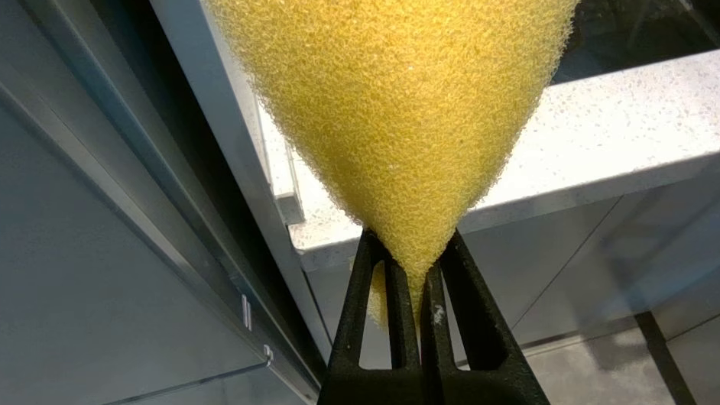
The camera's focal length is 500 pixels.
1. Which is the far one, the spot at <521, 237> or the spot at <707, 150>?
the spot at <521, 237>
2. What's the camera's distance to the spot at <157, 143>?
22 cm
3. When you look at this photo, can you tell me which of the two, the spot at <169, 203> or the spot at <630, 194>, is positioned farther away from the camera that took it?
the spot at <630, 194>
